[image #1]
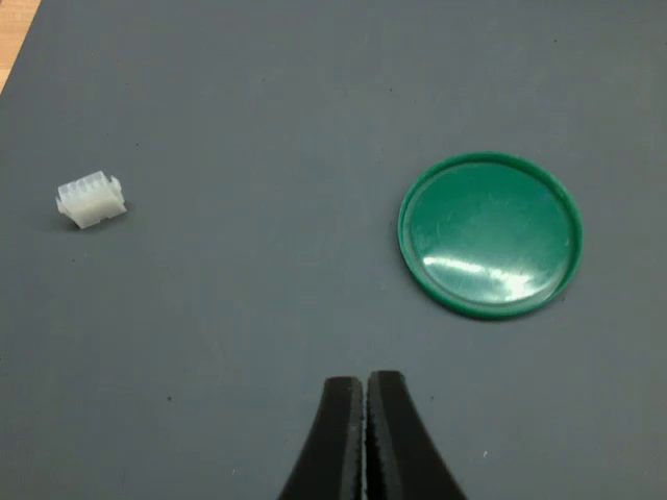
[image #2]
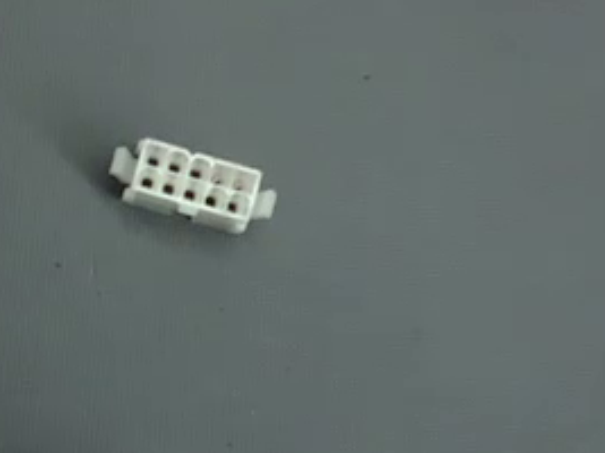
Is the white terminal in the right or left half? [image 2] Left
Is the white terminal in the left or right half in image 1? Left
